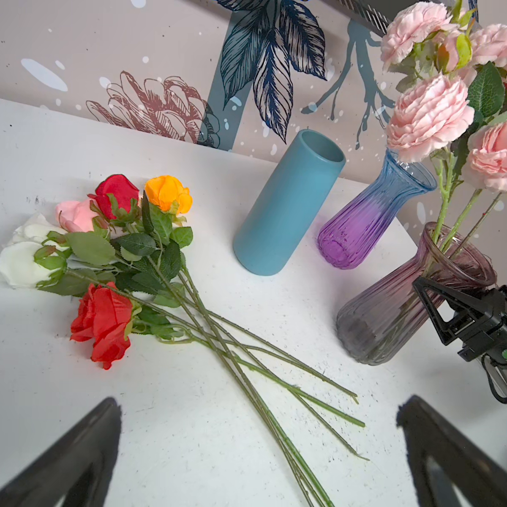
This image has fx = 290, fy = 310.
Passing an item from the spot of the loose flowers located at (119,263) to the spot of the teal vase located at (288,206), which image direction does it move: left or right? Answer: right
To drag the red rose located at (102,320) toward the centre of the photo, which way should it be pulled, left or right? Answer: right
Which side of the loose flowers located at (119,263) do I nudge, left or right, so it ends up closer to the middle of the image? Answer: left
Which of the teal vase located at (288,206) or the red rose located at (102,320) does not have the other one to its right, from the camera's view? Answer: the teal vase
